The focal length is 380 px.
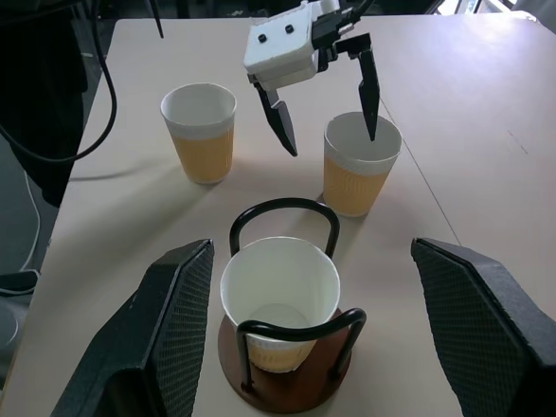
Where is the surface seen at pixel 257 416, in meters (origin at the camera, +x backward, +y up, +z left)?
(-0.266, -0.150, 0.015)

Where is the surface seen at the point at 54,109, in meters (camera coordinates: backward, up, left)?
(-0.836, 0.225, 0.507)

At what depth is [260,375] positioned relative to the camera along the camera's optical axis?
26.6 cm

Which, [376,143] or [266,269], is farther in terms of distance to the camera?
[376,143]

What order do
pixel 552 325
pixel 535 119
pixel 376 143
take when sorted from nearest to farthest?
pixel 552 325 < pixel 376 143 < pixel 535 119

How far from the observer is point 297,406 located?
255mm

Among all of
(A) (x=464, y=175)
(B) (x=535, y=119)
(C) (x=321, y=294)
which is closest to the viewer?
(C) (x=321, y=294)

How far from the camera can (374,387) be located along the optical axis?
285mm

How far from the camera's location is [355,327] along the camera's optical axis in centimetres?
20.5

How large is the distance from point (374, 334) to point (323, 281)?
0.100 metres

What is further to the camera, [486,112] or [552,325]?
[486,112]

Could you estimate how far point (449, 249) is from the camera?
8.8cm

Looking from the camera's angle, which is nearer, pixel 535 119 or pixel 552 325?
pixel 552 325

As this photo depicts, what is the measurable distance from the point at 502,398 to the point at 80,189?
0.424 meters

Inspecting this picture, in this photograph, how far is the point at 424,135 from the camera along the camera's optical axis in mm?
491

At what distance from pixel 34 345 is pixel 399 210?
0.358 metres

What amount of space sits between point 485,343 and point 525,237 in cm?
39.3

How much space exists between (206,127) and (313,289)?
0.184 meters

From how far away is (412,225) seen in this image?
0.393 m

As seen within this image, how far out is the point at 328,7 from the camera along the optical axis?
9.57 inches

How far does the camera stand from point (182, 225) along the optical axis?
37.6cm

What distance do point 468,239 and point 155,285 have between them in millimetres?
383

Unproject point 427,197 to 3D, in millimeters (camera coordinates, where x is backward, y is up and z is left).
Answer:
(-419, 12, -168)
